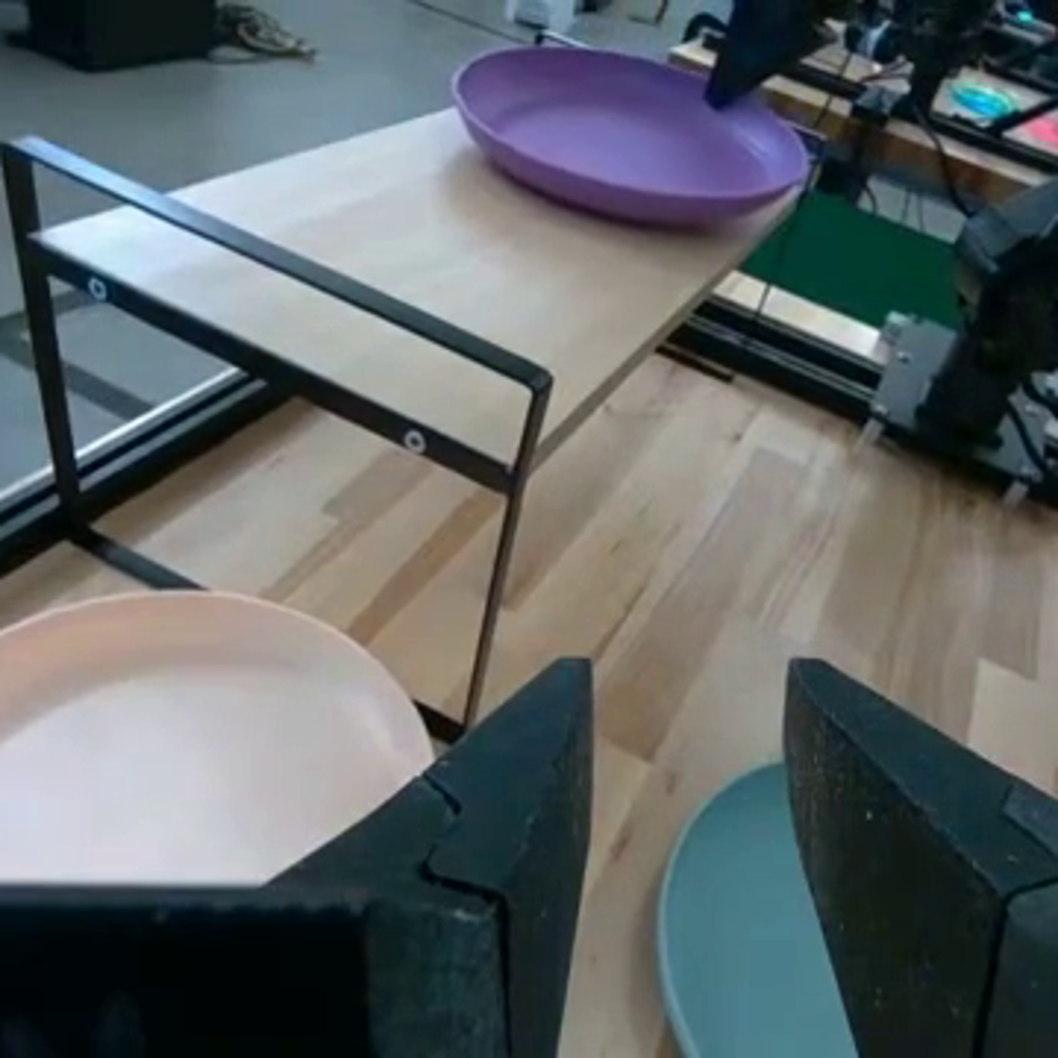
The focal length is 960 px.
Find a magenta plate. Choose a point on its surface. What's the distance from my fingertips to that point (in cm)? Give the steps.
Where the fingertips would meet: at (702, 703), depth ≈ 11.0 cm
Magenta plate: at (592, 121), depth ≈ 56.6 cm
Ahead = object depth - fingertip depth = 56.6 - 11.0 = 45.6 cm
Right of the fingertips ≈ -2.3 cm
Down from the fingertips ≈ -26.7 cm
Distance = sqrt(ahead^2 + right^2 + down^2) = sqrt(45.6^2 + (-2.3)^2 + (-26.7)^2) = 52.9 cm
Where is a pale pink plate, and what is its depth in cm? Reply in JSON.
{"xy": [168, 733], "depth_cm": 36.1}
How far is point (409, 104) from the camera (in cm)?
371.2
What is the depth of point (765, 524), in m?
0.572
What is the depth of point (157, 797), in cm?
34.0
